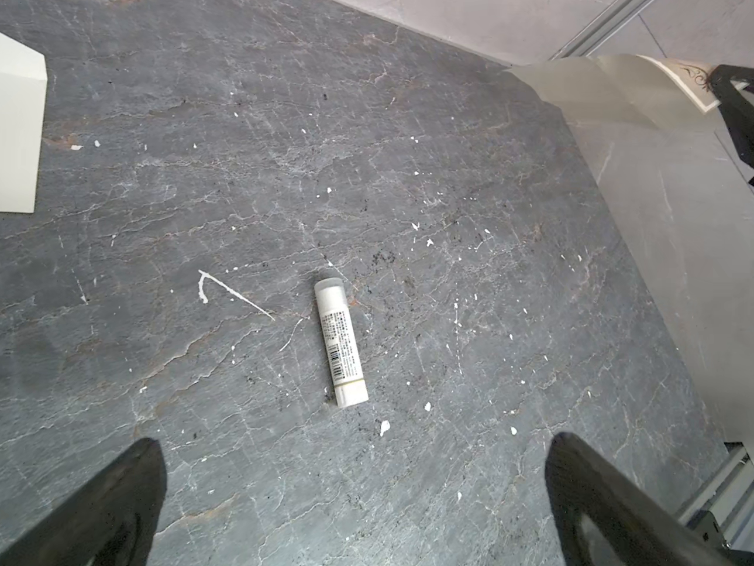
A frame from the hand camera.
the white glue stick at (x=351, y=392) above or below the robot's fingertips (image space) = above
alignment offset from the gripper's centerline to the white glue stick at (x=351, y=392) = left: 0.1 cm, down: 15.3 cm
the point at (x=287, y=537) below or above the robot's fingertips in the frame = below
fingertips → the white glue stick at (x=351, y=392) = 22.3 cm
